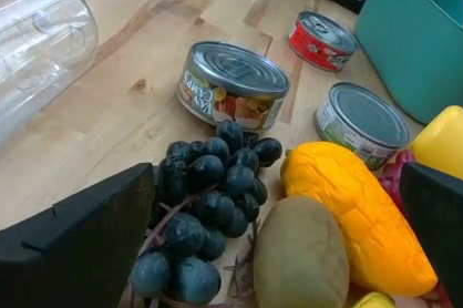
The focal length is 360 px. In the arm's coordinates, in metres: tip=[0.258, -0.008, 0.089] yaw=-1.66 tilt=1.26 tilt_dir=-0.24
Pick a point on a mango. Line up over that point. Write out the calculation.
Mango: pixel (361, 215)
Going straight down, the gripper lands at: (204, 277)
Error right in the picture ≈ 0.091 m
Error up in the picture ≈ 0.051 m
Picture right, in the arm's axes = (cos(yaw), sin(yaw)) = (cos(-1.66), sin(-1.66)) = (-0.089, -0.996)
Picture up, in the arm's axes = (-sin(yaw), cos(yaw)) = (0.996, -0.089)
Move = error right × picture right + error up × picture up = 0.091 × (-0.089, -0.996) + 0.051 × (0.996, -0.089) = (0.043, -0.095) m
Target = tip + move = (0.258, -0.008) + (0.043, -0.095) = (0.301, -0.103) m
Length of the move = √(0.043² + (-0.095)²) = 0.104 m
Lined up already (within 0.02 m)? 0.104 ≥ 0.02, so no
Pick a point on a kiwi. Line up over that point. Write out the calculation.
Kiwi: pixel (300, 254)
Going straight down, the gripper lands at: (204, 277)
Error right in the picture ≈ 0.047 m
Error up in the picture ≈ 0.018 m
Picture right, in the arm's axes = (cos(yaw), sin(yaw)) = (cos(-1.66), sin(-1.66)) = (-0.089, -0.996)
Picture up, in the arm's axes = (-sin(yaw), cos(yaw)) = (0.996, -0.089)
Move = error right × picture right + error up × picture up = 0.047 × (-0.089, -0.996) + 0.018 × (0.996, -0.089) = (0.014, -0.048) m
Target = tip + move = (0.258, -0.008) + (0.014, -0.048) = (0.272, -0.056) m
Length of the move = √(0.014² + (-0.048)²) = 0.050 m
Lined up already (within 0.02 m)? 0.050 ≥ 0.02, so no
